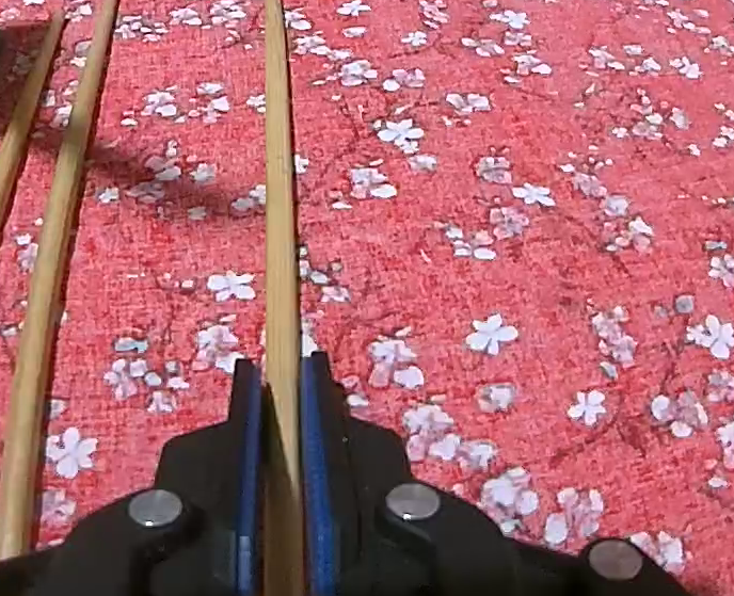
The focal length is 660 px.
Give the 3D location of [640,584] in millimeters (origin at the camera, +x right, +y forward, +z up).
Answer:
(32, 65, -33)

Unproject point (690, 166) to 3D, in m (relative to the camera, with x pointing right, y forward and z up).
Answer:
(0.096, 0.173, 0.035)

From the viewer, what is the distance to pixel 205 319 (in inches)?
5.59

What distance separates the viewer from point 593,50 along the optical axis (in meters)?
0.204

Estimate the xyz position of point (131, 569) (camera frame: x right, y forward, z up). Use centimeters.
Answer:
(-2.5, 6.5, -3.1)

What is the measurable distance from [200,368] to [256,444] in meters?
0.047

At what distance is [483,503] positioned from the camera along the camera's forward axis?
121mm

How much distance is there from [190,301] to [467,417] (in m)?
0.066

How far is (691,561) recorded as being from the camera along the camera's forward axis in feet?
0.370

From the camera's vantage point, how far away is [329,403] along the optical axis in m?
0.103

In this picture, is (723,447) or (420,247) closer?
(723,447)

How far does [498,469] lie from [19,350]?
10.5 centimetres

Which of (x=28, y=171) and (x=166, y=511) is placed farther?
(x=28, y=171)

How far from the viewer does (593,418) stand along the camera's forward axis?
0.131 m

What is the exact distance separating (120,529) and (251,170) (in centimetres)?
11.6

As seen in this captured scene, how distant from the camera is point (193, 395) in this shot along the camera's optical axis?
0.432 feet

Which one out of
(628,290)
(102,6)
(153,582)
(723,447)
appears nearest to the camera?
(153,582)

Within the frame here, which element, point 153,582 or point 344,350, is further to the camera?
point 344,350

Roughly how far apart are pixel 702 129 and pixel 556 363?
0.335 feet

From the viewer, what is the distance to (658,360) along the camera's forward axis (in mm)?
138

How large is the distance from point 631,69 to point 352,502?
0.590 feet

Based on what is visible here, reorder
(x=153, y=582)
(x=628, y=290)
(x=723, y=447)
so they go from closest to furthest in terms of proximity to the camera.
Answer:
(x=153, y=582) < (x=723, y=447) < (x=628, y=290)

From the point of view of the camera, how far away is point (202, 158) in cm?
17.0
